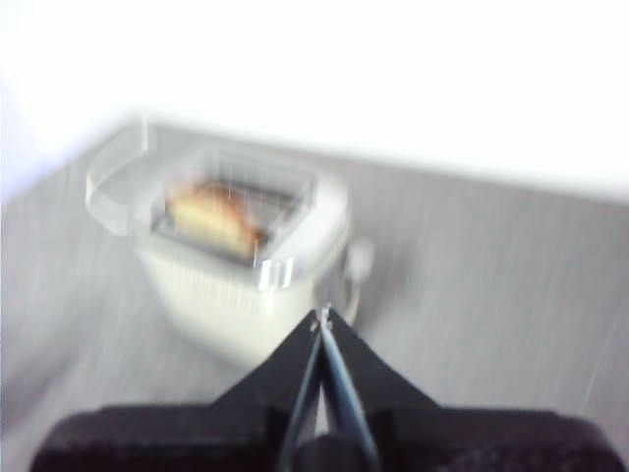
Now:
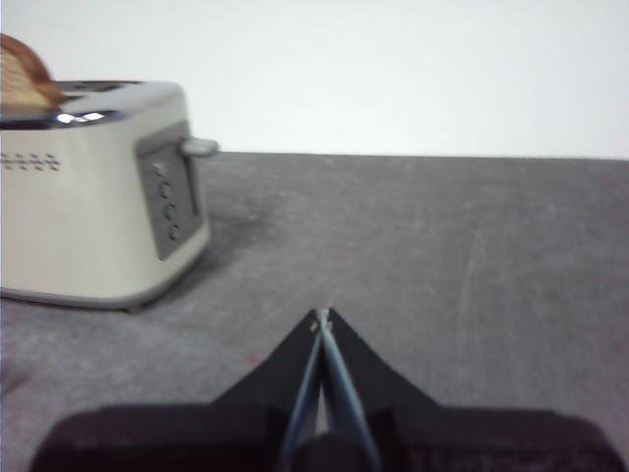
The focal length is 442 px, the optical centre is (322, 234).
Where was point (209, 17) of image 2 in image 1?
[366, 43]
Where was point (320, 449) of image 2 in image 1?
on the gripper
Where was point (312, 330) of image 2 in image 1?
on the gripper
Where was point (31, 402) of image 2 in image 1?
hidden
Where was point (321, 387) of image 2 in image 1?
on the gripper
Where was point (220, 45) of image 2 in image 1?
[374, 70]
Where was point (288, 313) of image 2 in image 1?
hidden
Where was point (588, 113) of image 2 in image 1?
out of view
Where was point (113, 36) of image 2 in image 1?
[275, 53]
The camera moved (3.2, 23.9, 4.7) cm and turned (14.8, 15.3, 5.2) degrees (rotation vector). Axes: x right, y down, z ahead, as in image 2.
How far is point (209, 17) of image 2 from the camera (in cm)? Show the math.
Match in image 1: (366, 43)
Lens distortion: small
With the camera's turn undone = (366, 43) rotated by (-14.8, -15.3, -5.2) degrees = (236, 168)
Shift in y = 168 - 17 = 151 px
Pixels from centre = 168 - 234 = -66 px
Depth = (focal length * move down - pixels from centre * move ahead) / shift = (442 * 23.9 - (-66) * 4.7) / 151 = (10563.8 - (-310.2)) / 151 = 10874 / 151 = 72.0 cm
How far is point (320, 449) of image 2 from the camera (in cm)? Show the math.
Match in image 1: it moves with the camera, so can't triangulate
Estimated depth: about 8.4 cm
